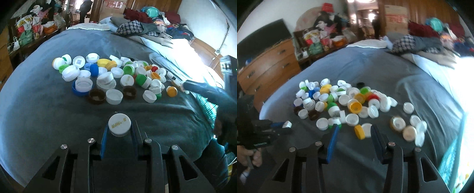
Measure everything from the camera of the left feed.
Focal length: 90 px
Relative to the camera, the grey blanket @ column 44, row 118 sits at a depth of 10.7 cm.
The segment joining the grey blanket @ column 44, row 118 and pixel column 97, row 176 has a length of 11.4 cm.
Of pixel column 164, row 63 and pixel column 88, row 71, the more remote from the camera is pixel column 164, row 63.
Judging by eye, pixel column 187, row 147 is 13.4 cm from the camera.
The depth at pixel column 97, row 176 is 8.3 cm.
Seen from the camera, pixel column 122, row 167 lies at a depth of 9.5 cm.
Comparing how far pixel column 60, row 47 and pixel column 114, row 64 are from the camera, the nearer is pixel column 114, row 64.
